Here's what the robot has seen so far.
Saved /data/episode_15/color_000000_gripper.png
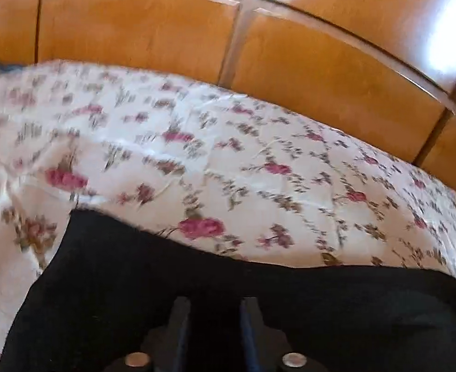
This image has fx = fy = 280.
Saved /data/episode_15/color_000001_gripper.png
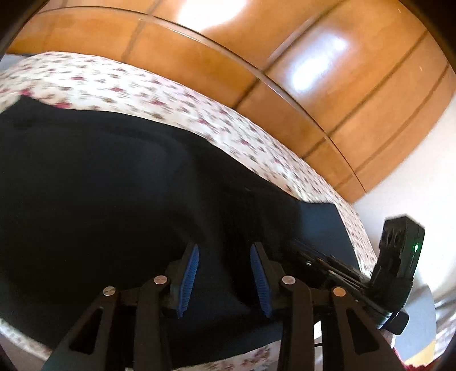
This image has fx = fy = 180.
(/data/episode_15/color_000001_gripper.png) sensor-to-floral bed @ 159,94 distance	300mm
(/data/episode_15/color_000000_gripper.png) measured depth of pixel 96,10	381mm
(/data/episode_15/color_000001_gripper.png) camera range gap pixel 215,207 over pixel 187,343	90mm
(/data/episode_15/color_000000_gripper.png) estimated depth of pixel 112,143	220mm
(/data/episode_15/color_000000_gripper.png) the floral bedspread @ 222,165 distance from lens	239mm
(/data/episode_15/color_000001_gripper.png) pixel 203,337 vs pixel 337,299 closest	Pixel 337,299
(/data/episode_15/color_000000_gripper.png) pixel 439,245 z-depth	258mm
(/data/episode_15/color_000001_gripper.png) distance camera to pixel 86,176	115mm
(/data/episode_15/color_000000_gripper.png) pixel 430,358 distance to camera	111mm
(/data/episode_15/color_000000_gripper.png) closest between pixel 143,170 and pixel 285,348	Pixel 285,348
